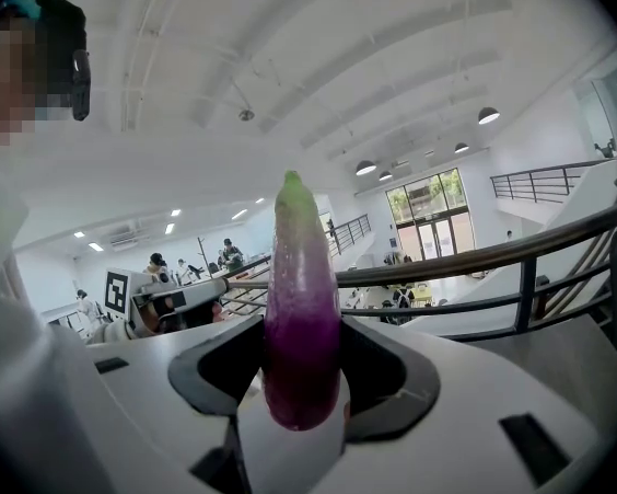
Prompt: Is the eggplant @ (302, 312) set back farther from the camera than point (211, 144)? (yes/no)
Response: No

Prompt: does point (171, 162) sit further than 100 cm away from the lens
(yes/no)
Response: Yes

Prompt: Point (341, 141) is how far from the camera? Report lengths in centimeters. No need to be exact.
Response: About 400 cm

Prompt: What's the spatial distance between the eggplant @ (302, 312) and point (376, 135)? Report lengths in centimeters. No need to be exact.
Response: About 519 cm

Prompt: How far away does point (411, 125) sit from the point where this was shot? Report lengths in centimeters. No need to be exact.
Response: About 359 cm

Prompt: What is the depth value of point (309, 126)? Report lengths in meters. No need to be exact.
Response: About 3.16 m

